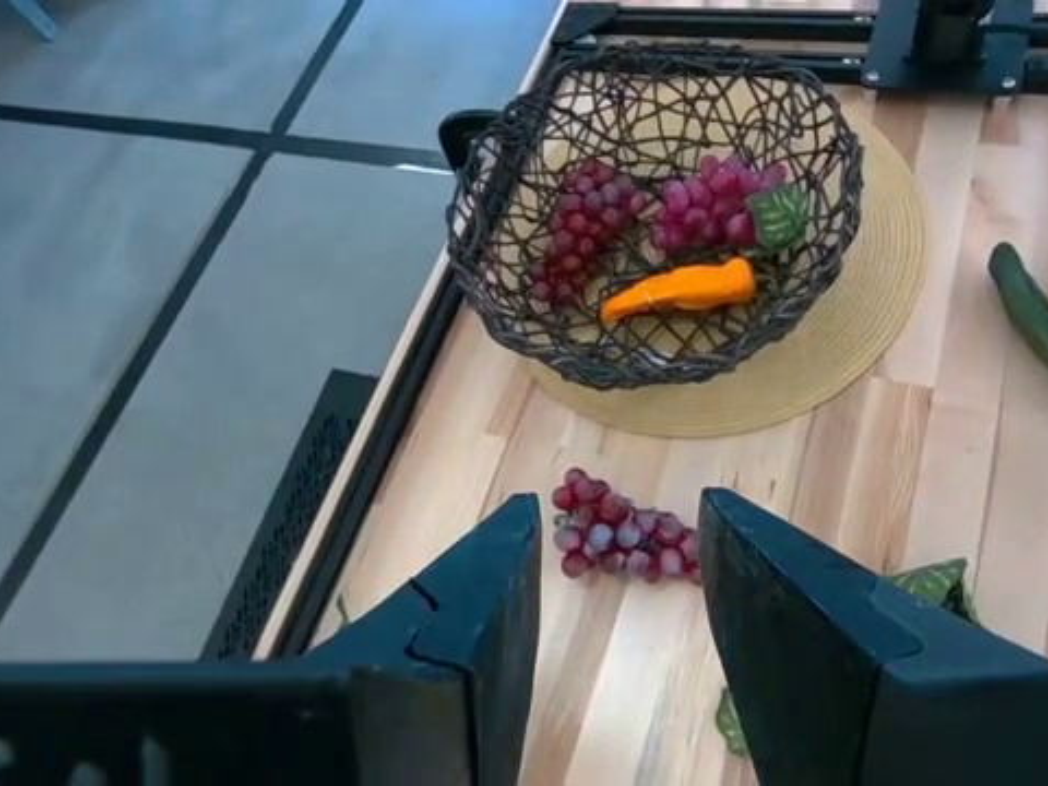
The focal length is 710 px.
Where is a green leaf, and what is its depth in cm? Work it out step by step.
Location: (778, 208)
Edges: (774, 190), (791, 246)
Apparent size = √((791 − 774)² + (246 − 190)²) = 59 px
Actual size ≈ 4.7 cm
Distance = focal length × actual size / apparent size = 710 × 4.7 / 59 = 56.6 cm
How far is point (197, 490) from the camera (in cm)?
167.6
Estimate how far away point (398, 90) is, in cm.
211.3
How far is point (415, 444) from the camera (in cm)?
60.9
